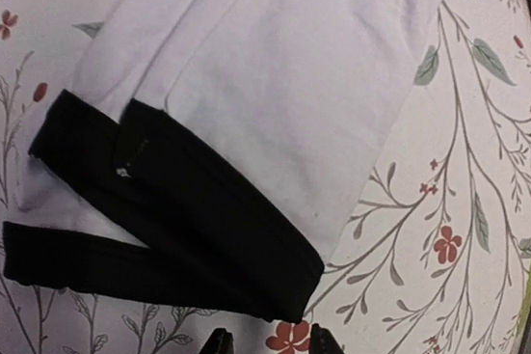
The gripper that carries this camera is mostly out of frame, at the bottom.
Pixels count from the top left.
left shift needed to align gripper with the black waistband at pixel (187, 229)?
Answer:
Yes.
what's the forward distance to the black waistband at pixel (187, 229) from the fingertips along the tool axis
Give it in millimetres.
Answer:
17
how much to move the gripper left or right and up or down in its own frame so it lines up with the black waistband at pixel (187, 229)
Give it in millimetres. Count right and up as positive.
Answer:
(-26, 31)
